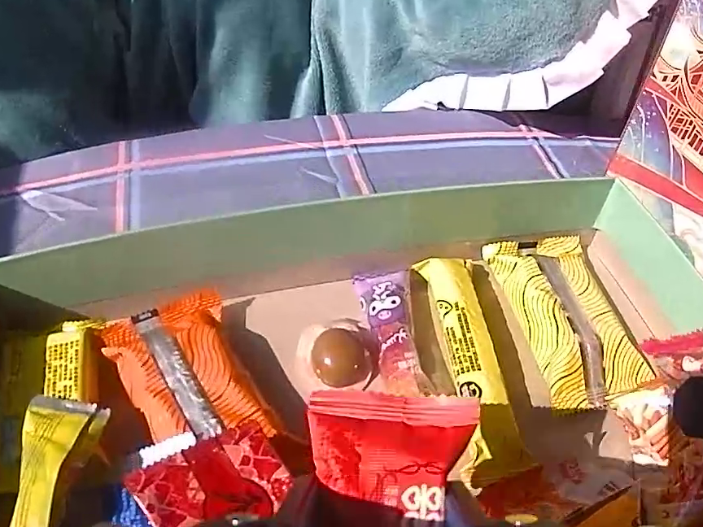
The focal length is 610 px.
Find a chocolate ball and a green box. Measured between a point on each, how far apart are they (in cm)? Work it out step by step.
Chocolate ball: at (338, 358), depth ≈ 29.3 cm
Green box: at (27, 292), depth ≈ 27.6 cm
Offset in the image plane ≈ 16.6 cm
Depth offset = 29.3 - 27.6 = 1.7 cm
Distance = √(offset in the image plane² + depth offset²) = √(16.6² + 1.7²) = 16.7 cm
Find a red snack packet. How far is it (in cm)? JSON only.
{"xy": [230, 472], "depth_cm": 22.1}
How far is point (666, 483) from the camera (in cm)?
25.1
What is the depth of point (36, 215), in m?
0.362
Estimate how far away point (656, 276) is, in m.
0.331
